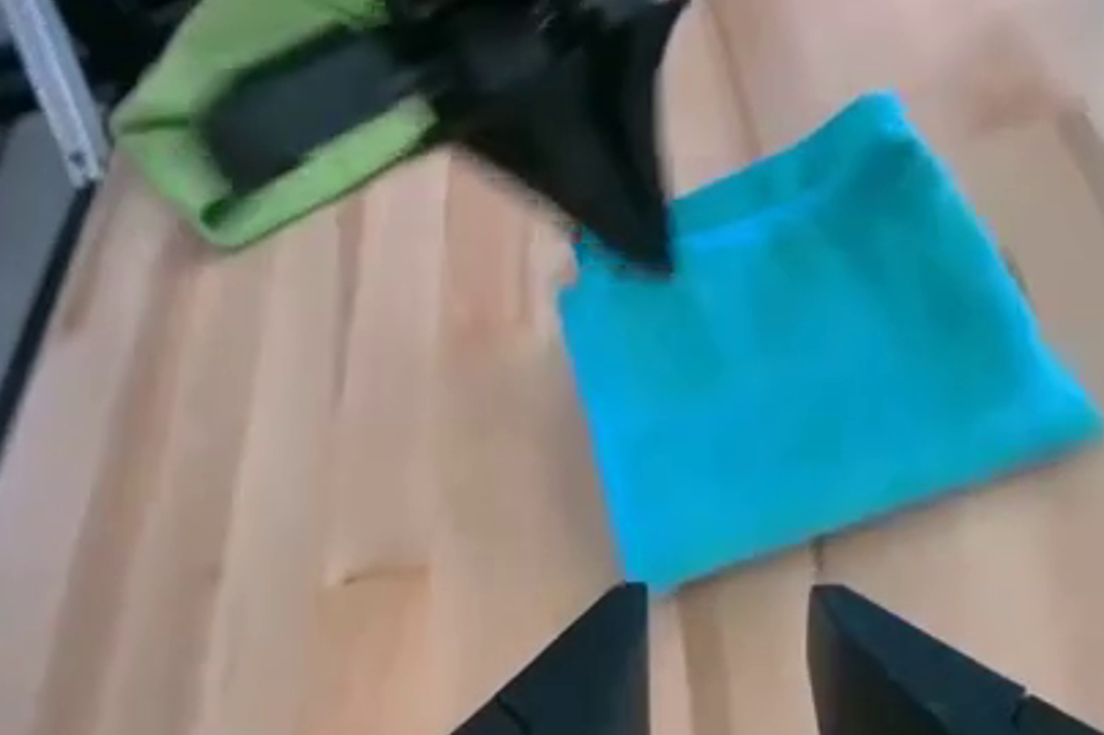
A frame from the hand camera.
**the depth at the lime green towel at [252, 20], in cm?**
47.9 cm.

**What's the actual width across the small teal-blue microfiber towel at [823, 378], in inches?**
5.7 in.

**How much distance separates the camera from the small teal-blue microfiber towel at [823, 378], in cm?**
28.5 cm.

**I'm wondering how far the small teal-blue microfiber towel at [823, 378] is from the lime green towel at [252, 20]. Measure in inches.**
15.7 in.

